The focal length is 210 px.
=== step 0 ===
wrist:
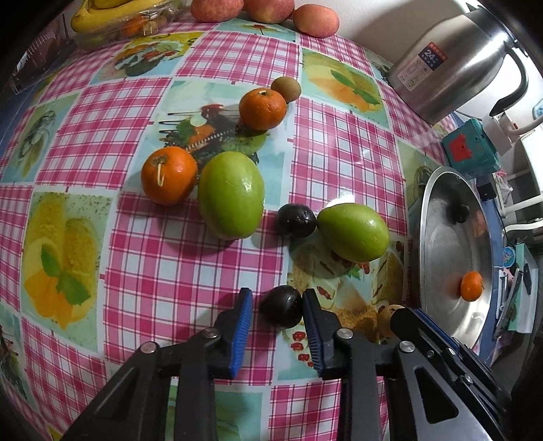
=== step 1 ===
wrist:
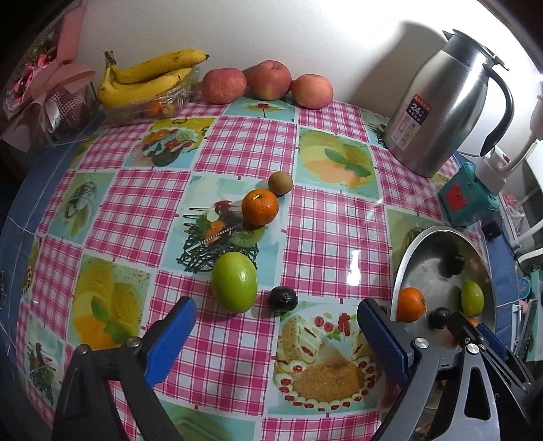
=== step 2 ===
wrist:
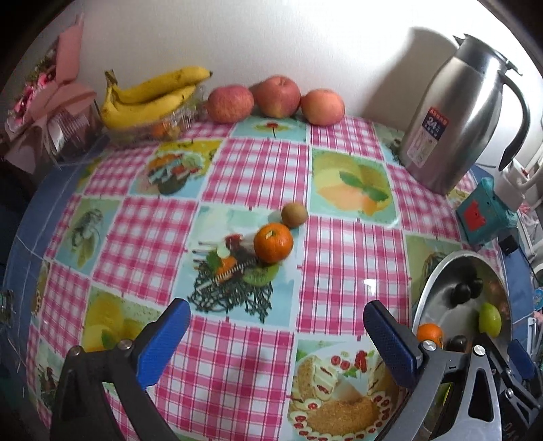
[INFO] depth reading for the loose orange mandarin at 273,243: 180 millimetres.
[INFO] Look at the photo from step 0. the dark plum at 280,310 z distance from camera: 115 millimetres.
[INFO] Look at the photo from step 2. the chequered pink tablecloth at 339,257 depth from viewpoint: 205 millimetres.
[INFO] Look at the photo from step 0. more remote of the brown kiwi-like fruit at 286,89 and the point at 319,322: The brown kiwi-like fruit at 286,89.
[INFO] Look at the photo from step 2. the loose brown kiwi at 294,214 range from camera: 204 millimetres.
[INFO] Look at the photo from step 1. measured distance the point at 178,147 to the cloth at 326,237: 227 millimetres.
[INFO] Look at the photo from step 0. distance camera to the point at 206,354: 65 millimetres.
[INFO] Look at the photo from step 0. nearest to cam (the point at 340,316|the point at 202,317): The point at 202,317.
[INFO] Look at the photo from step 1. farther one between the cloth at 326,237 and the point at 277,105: The point at 277,105.
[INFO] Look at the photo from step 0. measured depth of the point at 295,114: 162 millimetres.
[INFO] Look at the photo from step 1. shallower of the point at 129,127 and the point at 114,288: The point at 114,288.
